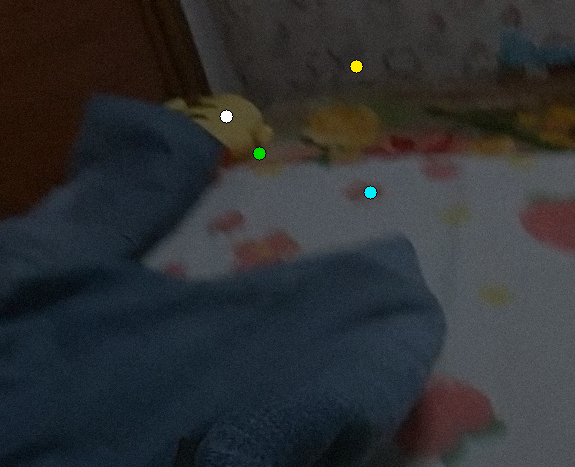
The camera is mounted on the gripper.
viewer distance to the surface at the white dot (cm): 114
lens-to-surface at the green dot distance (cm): 115
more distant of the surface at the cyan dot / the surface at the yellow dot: surface at the yellow dot
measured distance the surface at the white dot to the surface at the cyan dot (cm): 79
